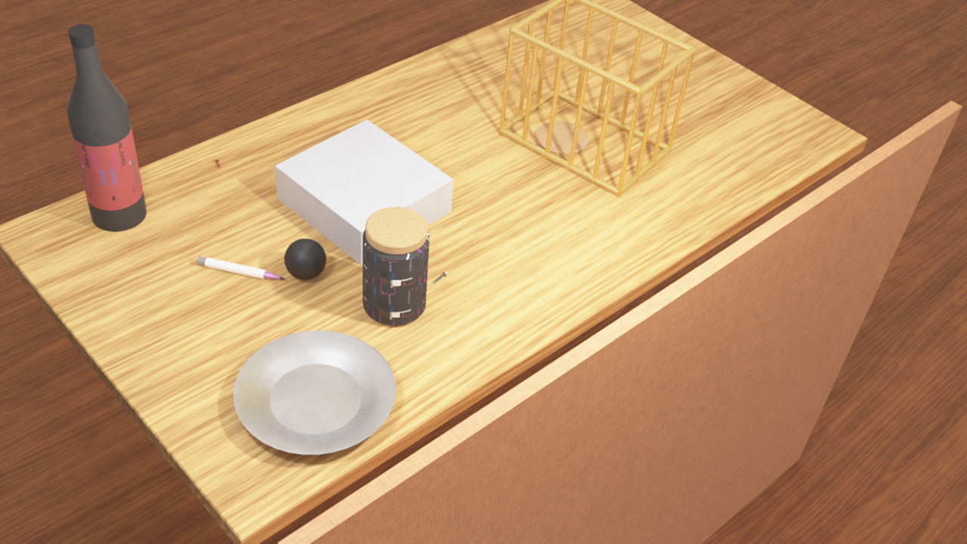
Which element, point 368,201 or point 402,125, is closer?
point 368,201

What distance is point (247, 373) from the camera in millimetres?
1324

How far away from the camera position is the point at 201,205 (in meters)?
1.567

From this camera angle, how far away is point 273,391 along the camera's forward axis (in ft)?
4.346

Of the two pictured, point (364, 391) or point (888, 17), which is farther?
point (888, 17)

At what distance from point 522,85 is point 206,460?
2.633ft

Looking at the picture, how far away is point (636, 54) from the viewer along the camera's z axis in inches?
66.16

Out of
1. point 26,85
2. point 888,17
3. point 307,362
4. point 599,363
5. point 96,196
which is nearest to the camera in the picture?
point 599,363

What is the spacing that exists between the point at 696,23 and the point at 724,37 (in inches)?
4.49

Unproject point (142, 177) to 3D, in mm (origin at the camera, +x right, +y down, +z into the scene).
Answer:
(-508, -140, 1602)

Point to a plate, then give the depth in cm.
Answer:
(314, 392), 132.9 cm

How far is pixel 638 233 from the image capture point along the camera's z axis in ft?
5.242

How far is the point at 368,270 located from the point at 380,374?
0.134 meters

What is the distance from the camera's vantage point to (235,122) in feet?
9.894

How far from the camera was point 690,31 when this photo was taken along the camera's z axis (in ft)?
11.670

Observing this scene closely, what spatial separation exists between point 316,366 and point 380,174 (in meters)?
0.330

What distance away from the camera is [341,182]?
5.024ft

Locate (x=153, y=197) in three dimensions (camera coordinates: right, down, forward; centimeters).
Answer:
(-48.2, -10.9, 157.3)

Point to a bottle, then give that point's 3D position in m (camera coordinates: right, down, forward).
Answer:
[103,140], at (-0.496, -0.171, 1.407)
